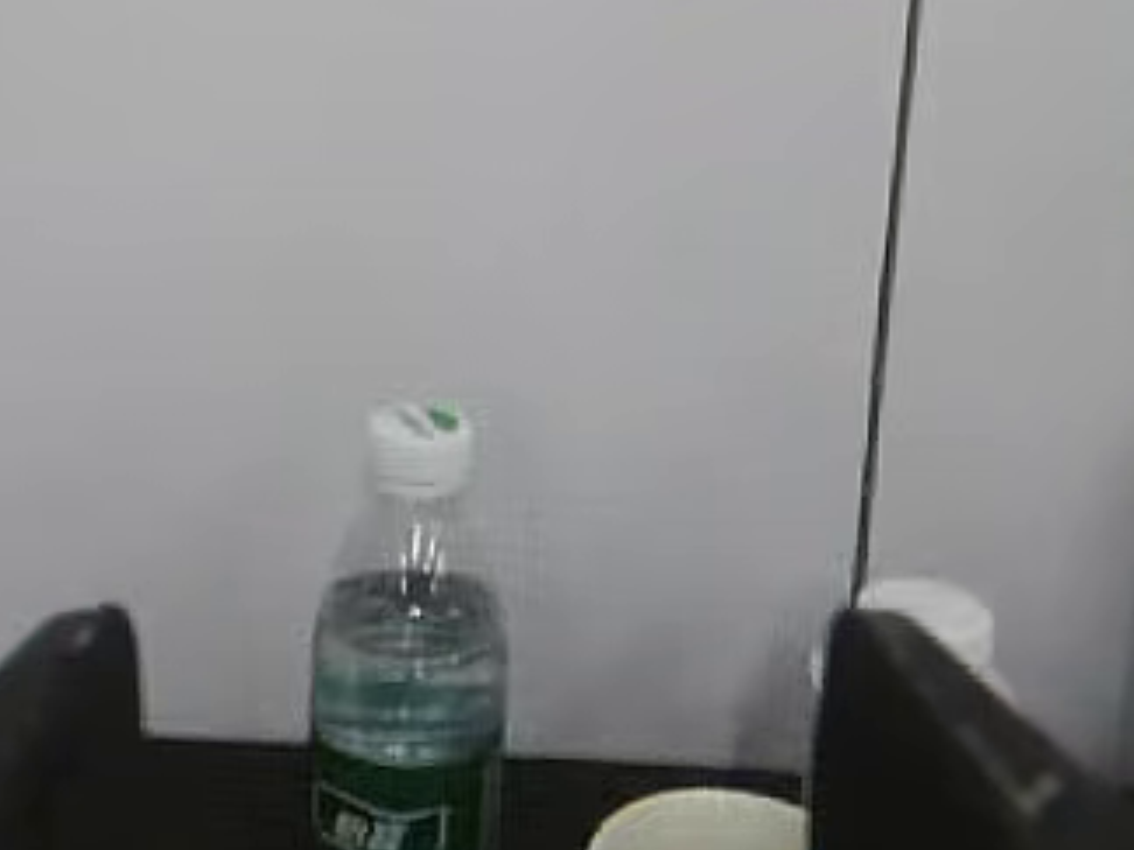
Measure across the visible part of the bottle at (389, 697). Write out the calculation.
Physical span ≈ 5.7 cm
Edge pixels: (312, 696), (504, 699)
Span in pixels = √((504 - 312)² + (699 - 696)²) = 192 px
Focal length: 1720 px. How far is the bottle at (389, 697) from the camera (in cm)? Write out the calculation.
Distance from the camera = focal length · physical span / span in pixels = 1720 · 5.7 / 192 = 51.1 cm
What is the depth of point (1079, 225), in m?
0.591
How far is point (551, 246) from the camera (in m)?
0.598
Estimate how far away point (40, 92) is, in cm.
59.6
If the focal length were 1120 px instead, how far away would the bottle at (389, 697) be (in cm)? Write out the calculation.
Distance from the camera = focal length · physical span / span in pixels = 1120 · 5.7 / 192 = 33.2 cm
